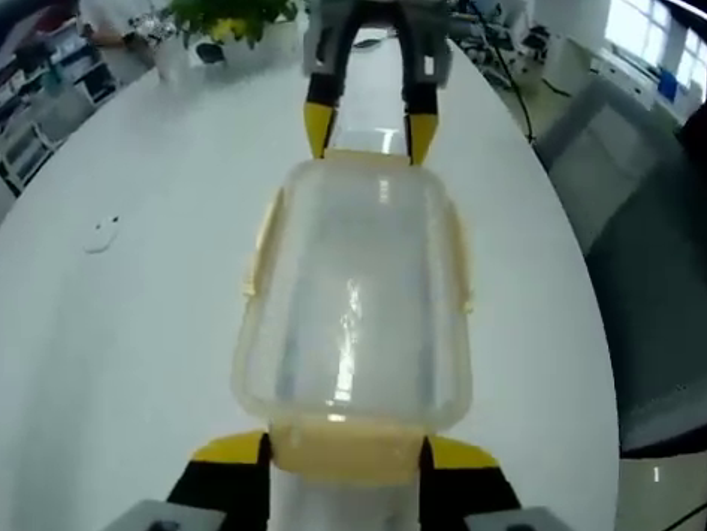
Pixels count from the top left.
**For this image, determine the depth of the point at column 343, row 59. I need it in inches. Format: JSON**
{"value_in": 7.1}

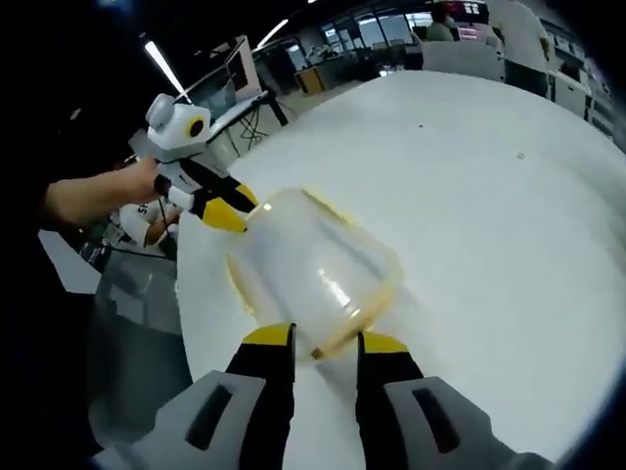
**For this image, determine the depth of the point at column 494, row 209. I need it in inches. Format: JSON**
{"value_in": 7.1}

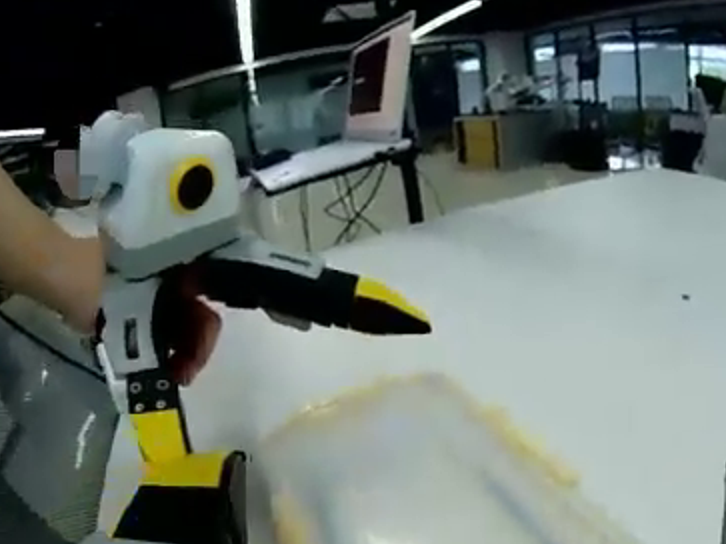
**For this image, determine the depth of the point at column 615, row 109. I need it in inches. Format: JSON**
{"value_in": 173.1}

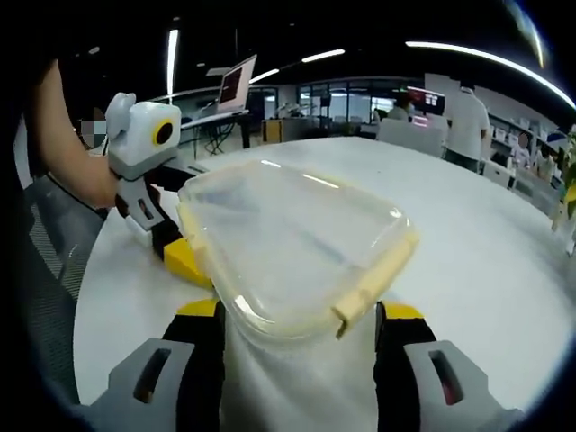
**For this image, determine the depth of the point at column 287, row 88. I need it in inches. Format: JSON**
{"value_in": 207.0}

